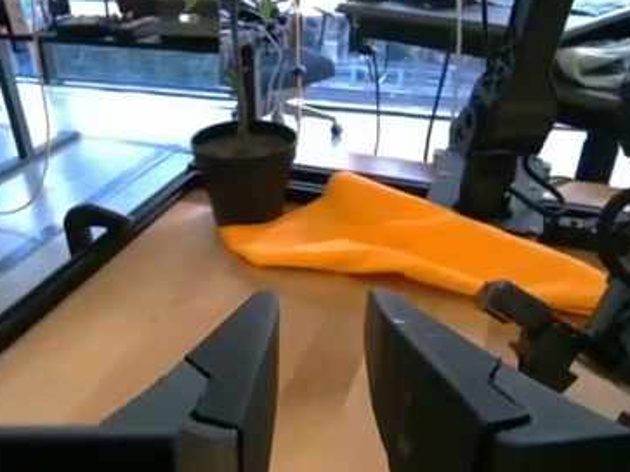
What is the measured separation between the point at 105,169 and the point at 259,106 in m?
1.01

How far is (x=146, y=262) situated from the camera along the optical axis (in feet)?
1.93

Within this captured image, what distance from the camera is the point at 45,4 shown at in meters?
2.06

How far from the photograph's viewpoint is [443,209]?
1.990 ft

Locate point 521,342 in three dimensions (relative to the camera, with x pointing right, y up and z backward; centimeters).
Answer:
(13.0, -6.7, -36.7)

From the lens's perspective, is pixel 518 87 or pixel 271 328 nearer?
pixel 271 328

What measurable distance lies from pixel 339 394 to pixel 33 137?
10.752ft

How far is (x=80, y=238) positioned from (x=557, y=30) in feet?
1.74

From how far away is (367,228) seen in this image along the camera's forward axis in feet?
2.05

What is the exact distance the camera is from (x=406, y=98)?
323.7 cm

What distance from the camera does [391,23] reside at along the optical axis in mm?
1154

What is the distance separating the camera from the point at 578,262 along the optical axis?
54.6cm

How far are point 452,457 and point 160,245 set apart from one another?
583mm

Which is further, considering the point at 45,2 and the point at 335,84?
the point at 335,84

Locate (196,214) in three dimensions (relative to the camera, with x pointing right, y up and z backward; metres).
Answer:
(-0.145, 0.027, -0.679)

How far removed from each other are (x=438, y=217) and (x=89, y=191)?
2427mm

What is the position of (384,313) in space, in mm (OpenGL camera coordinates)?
(11, -12, -92)

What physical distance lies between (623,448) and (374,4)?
126.3cm

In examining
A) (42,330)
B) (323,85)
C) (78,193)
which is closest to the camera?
(42,330)

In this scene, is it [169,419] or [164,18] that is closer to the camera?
[169,419]

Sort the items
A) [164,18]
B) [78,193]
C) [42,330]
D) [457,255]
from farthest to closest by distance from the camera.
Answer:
1. [78,193]
2. [164,18]
3. [457,255]
4. [42,330]

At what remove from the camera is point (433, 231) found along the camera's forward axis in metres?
0.59

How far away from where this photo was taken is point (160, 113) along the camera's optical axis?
3.56 meters
